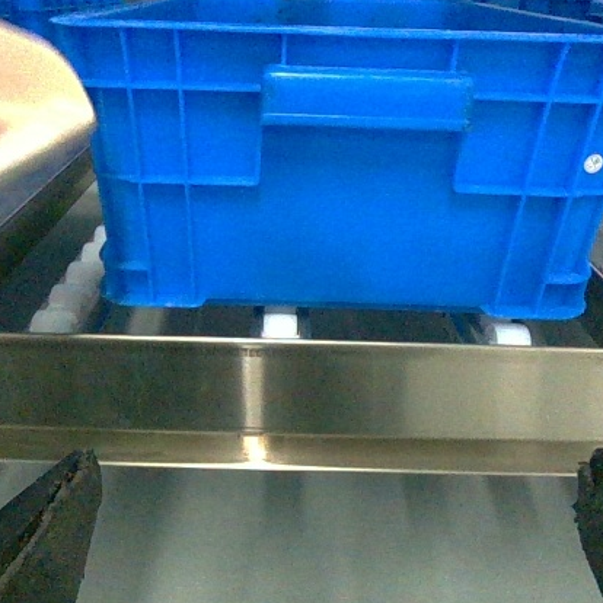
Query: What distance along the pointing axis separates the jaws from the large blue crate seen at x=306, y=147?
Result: 24.1 cm
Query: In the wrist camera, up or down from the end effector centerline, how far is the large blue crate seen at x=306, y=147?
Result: 0.8 cm up
